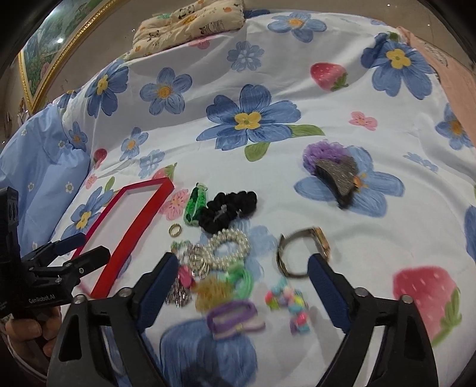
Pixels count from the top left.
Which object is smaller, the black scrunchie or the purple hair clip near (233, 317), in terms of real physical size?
the purple hair clip
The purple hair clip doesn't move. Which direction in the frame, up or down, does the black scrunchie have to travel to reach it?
down
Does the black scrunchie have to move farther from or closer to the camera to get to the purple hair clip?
closer
